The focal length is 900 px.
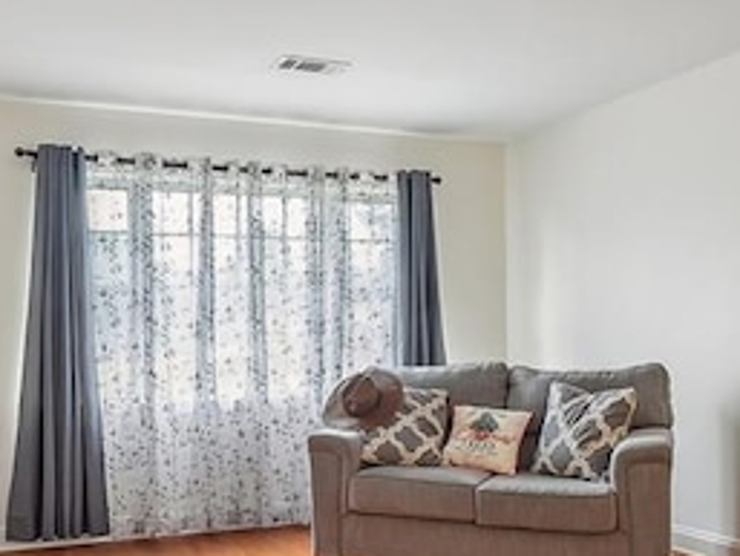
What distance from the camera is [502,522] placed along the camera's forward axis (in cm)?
363

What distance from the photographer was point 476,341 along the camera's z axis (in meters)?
5.74

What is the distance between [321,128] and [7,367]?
7.24ft

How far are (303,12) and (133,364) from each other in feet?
7.05

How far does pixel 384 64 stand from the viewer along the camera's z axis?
4.19 m

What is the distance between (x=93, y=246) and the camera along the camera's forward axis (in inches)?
186

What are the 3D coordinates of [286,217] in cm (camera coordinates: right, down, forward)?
(-48, -33, 517)

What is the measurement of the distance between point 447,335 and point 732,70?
228cm

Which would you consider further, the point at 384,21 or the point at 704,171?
the point at 704,171

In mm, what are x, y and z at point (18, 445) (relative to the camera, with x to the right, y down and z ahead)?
(-1766, 845, 4452)

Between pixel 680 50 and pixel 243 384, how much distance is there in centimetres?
276

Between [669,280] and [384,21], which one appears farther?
[669,280]

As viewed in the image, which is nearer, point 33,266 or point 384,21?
point 384,21

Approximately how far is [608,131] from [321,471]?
8.05 feet

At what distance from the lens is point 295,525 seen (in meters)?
5.00

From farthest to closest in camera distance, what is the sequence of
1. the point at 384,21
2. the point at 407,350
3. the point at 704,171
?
the point at 407,350, the point at 704,171, the point at 384,21

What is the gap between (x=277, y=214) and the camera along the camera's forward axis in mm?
5159

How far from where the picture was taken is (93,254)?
15.5 feet

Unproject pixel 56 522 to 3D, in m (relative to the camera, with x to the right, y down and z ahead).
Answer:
(-1.59, 1.24, 4.44)

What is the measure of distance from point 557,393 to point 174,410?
203 centimetres

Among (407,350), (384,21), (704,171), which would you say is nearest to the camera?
(384,21)

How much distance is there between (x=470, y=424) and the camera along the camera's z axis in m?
4.21

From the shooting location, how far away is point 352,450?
3.96 meters
